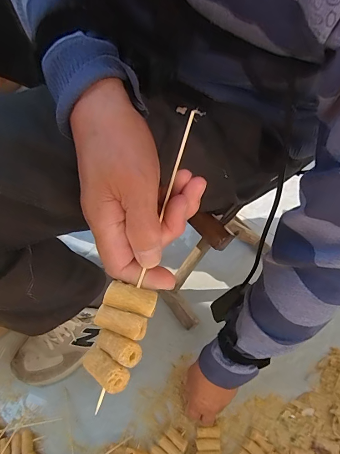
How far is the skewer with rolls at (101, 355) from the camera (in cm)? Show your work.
Edges: (191, 110), (101, 406)
True size: about 23.0 cm
Apparent size = sqrt((191 - 101)^2 + (406 - 110)^2) = 309 px
Focal length: about 320 px
Distance = focal length * true size / apparent size = 320 * 23.0 / 309 = 23.8 cm
